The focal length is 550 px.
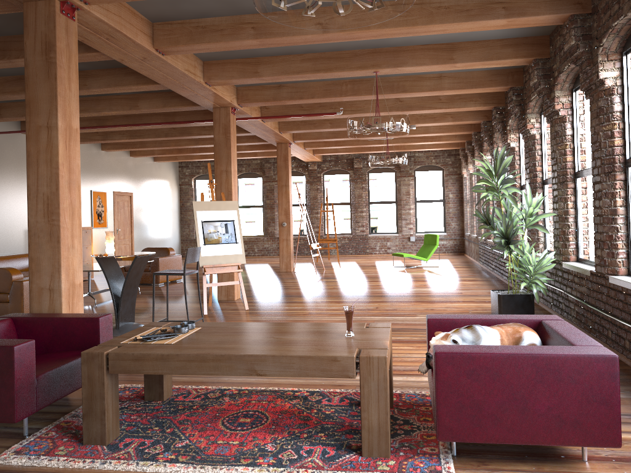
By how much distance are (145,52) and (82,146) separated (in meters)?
8.15

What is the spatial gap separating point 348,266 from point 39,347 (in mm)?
10256

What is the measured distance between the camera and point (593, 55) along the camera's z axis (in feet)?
16.6

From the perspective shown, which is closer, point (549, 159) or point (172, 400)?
point (172, 400)

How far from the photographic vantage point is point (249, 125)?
34.5 feet

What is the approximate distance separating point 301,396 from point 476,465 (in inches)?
56.2

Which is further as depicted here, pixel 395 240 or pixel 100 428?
pixel 395 240

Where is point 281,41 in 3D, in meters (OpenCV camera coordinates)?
(-0.35, -1.76, 5.67)

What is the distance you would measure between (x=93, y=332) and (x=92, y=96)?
610 cm

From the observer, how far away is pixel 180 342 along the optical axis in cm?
332

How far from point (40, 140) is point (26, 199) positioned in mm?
7601

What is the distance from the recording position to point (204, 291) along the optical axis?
24.7 feet

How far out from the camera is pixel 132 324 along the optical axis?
638 centimetres

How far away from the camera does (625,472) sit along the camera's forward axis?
2.67 metres

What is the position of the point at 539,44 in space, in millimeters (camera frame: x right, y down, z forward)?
(2681, -1996, 6535)

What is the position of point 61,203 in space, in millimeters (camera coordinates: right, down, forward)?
(-2015, -61, 4327)

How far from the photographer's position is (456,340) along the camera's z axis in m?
3.13

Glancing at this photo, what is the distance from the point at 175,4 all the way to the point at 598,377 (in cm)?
472

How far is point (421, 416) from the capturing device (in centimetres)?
343

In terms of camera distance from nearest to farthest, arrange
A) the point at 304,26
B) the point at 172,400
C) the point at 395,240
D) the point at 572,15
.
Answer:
the point at 304,26
the point at 172,400
the point at 572,15
the point at 395,240

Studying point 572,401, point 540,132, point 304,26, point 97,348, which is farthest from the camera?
point 540,132

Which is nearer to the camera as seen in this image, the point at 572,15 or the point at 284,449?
the point at 284,449

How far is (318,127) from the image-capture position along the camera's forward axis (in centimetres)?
1142
